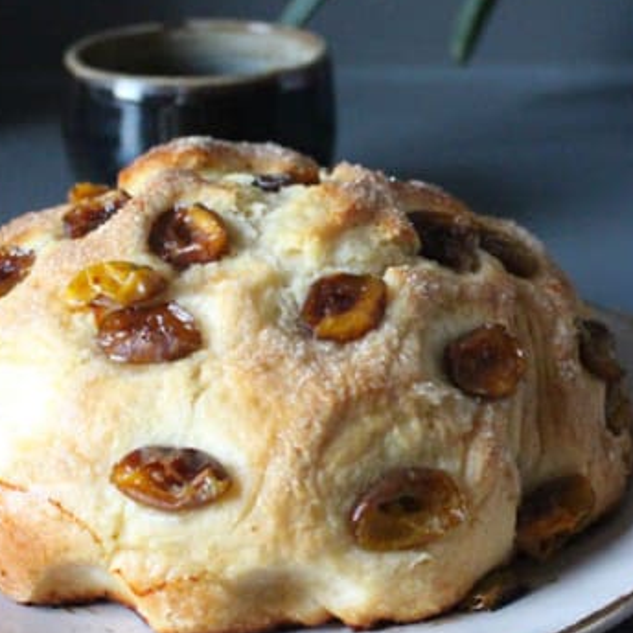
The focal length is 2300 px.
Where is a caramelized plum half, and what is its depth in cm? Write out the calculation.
Location: (170, 477)
Edges: (111, 473), (230, 483)
Size in the image = √((230 − 111)² + (483 − 473)²) = 119 px
Physical size ≈ 3.0 cm
Depth = focal length × physical size / size in the image = 2300 × 3.0 / 119 = 58.0 cm
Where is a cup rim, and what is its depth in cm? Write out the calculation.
Location: (192, 80)
Edges: (65, 65), (328, 48)
Size in the image = √((328 − 65)² + (65 − 48)²) = 264 px
Physical size ≈ 9.8 cm
Depth = focal length × physical size / size in the image = 2300 × 9.8 / 264 = 85.4 cm
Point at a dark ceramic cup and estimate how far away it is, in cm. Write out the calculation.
Location: (195, 91)
Edges: (67, 100), (330, 80)
Size in the image = √((330 − 67)² + (100 − 80)²) = 264 px
Physical size ≈ 9.9 cm
Depth = focal length × physical size / size in the image = 2300 × 9.9 / 264 = 86.2 cm
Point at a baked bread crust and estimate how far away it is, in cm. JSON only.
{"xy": [253, 403], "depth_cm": 58.1}
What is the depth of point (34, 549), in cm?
58.4
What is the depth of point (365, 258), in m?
0.624
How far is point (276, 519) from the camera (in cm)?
57.3
